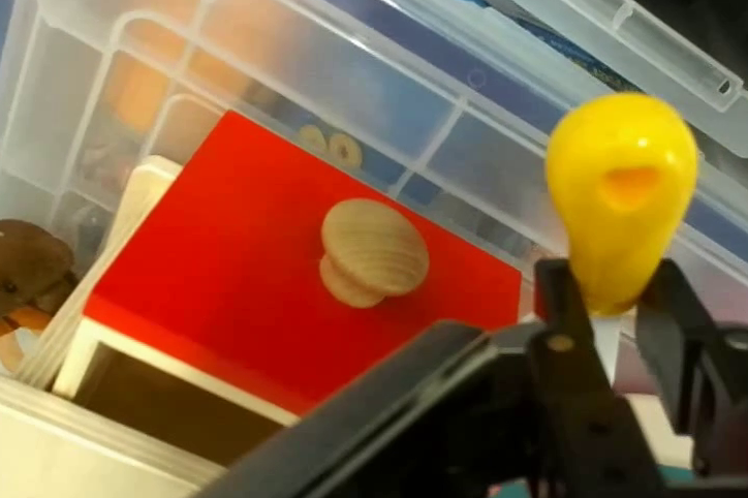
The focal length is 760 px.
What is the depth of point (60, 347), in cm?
21.0
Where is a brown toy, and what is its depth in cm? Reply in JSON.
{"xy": [20, 282], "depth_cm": 27.9}
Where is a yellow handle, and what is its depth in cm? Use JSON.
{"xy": [621, 155], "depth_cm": 13.9}
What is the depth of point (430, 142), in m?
0.26
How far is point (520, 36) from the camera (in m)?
0.26
